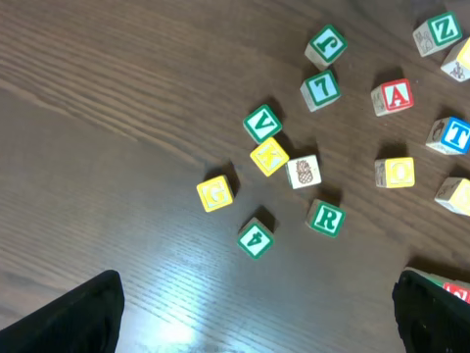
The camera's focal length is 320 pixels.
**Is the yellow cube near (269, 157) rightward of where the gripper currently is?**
yep

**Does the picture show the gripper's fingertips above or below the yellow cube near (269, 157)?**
The gripper's fingertips appear below the yellow cube near (269, 157) in the picture.

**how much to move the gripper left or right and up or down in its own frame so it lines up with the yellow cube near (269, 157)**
Go 1.5 centimetres right and 5.4 centimetres down.

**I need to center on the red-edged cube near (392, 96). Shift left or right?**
It's right for the red-edged cube near (392, 96).

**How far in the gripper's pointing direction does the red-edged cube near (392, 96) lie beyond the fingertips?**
Looks like 25.9 centimetres.

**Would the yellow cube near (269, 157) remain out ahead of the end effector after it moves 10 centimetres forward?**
yep

